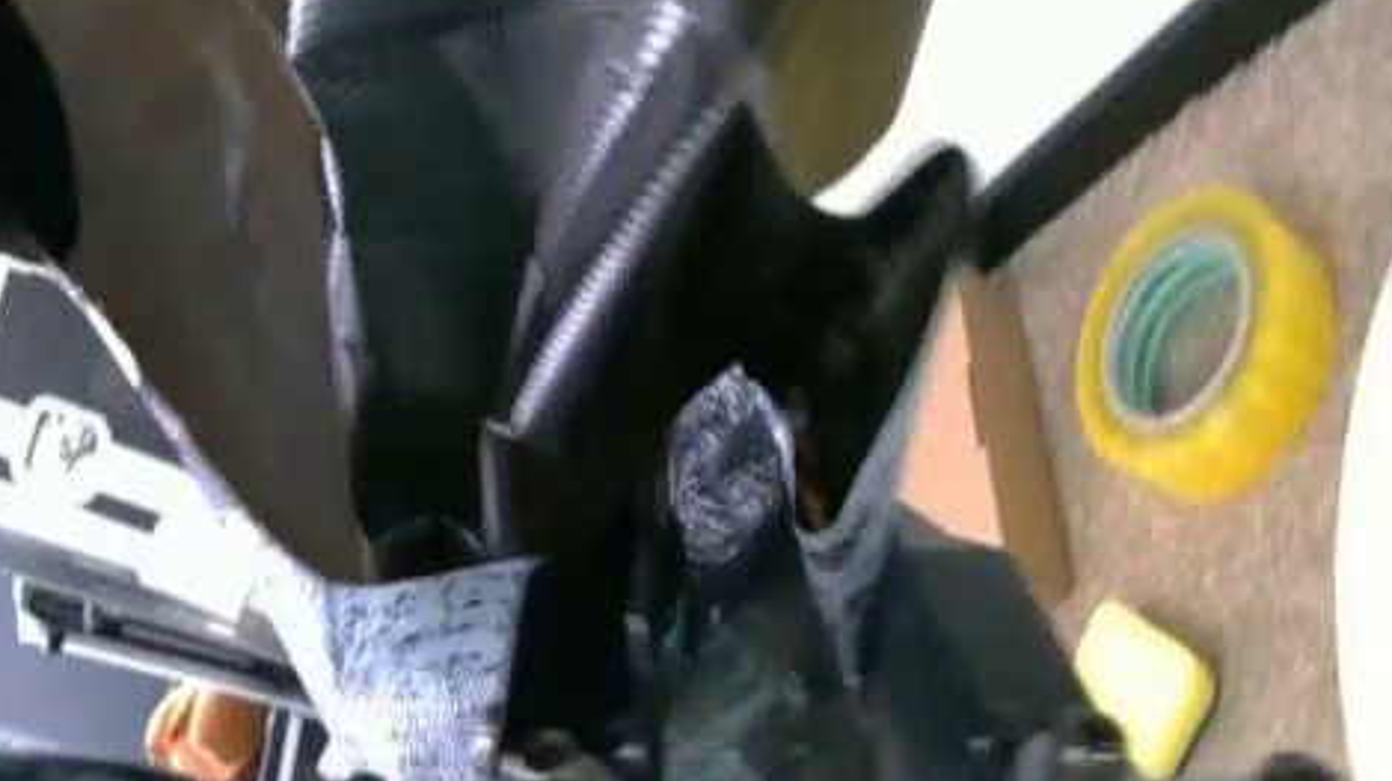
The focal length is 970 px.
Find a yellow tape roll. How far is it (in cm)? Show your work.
Position in the image: (1209, 244)
Endpoints: (1097, 288), (1317, 398)
Size in the image = √((1317 - 1097)² + (398 - 288)²) = 246 px
Actual size ≈ 12.2 cm
Depth = focal length · actual size / size in the image = 970 · 12.2 / 246 = 48.1 cm
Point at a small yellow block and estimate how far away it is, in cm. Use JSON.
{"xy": [1144, 675], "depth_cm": 48.7}
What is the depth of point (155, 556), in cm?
101.8
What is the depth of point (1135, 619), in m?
0.502
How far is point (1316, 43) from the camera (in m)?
0.503
